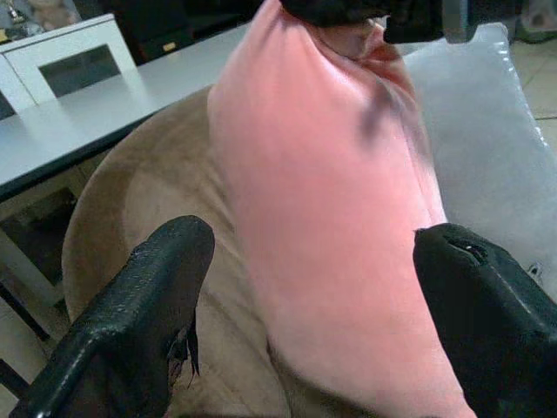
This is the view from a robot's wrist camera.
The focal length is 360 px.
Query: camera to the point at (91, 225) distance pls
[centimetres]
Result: 43.4 centimetres
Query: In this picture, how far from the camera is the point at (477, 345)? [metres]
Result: 0.072 metres
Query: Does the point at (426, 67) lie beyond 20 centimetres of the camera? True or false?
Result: true
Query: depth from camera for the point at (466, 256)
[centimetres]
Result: 7.7 centimetres
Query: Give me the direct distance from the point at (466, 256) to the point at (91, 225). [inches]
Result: 17.7 inches
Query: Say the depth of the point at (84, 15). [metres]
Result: 1.278 metres
